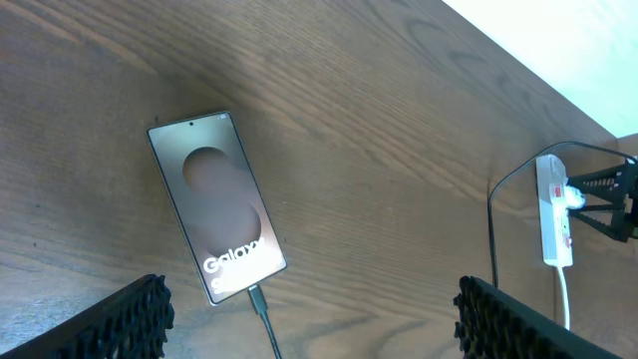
For the fingertips to be even with the phone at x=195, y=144, the arm must advance 202 mm.
To be in line with the phone, the fingertips should slide 112 mm to the left.
